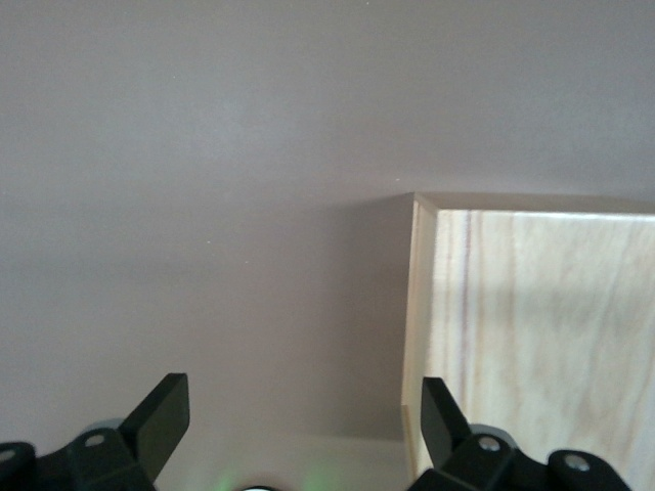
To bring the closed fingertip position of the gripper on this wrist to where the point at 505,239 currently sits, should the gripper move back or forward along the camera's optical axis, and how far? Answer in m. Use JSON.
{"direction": "forward", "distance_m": 0.196}

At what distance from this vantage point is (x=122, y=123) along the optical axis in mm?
588

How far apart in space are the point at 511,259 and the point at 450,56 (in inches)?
12.25

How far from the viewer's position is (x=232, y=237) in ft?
2.001

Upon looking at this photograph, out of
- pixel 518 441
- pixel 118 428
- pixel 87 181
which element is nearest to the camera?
pixel 118 428

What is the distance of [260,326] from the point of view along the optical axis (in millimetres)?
638

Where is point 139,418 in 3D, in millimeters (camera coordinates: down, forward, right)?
(50, 117, -57)

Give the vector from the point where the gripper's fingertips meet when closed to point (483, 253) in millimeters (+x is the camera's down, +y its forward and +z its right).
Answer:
(-59, 201, 151)

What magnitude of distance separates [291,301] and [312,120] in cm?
27.4

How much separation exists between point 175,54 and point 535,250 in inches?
20.95

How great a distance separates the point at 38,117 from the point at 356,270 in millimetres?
539

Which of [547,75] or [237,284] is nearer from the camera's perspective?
[547,75]

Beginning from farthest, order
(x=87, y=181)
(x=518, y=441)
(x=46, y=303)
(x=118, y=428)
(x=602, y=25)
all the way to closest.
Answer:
(x=46, y=303)
(x=87, y=181)
(x=602, y=25)
(x=518, y=441)
(x=118, y=428)

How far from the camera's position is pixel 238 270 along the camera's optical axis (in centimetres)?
62.1

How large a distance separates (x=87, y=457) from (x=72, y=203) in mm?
646

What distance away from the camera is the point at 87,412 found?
0.710m

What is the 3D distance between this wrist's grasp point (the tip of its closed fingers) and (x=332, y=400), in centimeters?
52.3

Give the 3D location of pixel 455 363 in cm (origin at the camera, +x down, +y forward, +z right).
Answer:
(11.3, 39.1, 12.4)

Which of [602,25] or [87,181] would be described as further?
[87,181]

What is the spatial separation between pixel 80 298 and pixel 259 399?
345 mm

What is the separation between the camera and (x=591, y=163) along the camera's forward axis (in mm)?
535

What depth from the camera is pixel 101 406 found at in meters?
0.704

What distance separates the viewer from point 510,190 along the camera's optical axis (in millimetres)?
552

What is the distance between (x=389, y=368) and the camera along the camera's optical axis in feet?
2.068

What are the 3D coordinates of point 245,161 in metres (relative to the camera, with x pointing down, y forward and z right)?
(-0.130, 0.582, -0.126)

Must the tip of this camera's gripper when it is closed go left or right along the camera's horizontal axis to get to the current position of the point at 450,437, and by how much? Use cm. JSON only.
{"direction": "right", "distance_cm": 4.6}

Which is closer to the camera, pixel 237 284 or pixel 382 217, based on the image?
pixel 382 217
